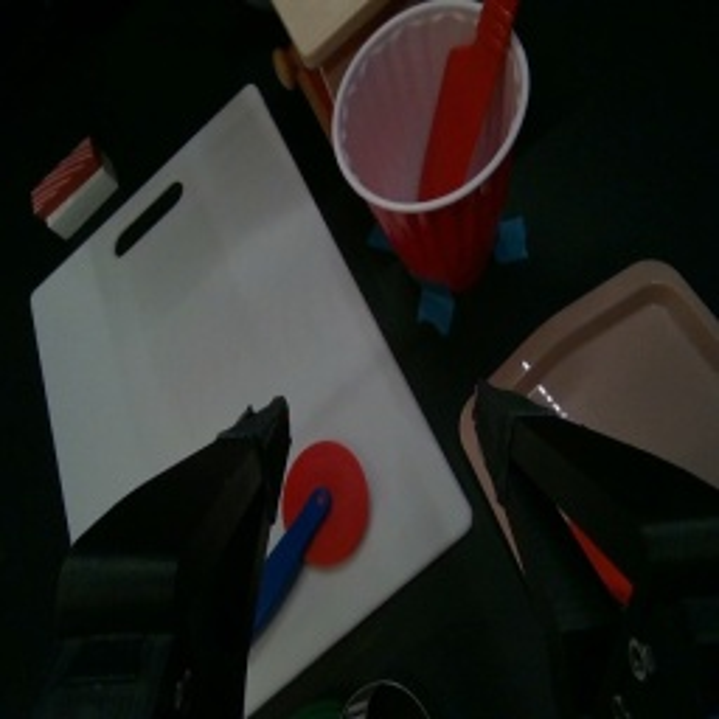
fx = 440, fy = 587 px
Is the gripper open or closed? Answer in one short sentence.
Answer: The gripper is open.
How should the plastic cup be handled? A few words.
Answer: Grip gently and keep it upright.
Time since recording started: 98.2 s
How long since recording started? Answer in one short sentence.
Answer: Recording started 98.2 s ago.
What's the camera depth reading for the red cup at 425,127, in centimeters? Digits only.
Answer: 28.0
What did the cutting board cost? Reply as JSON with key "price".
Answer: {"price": "can't tell from the photo"}
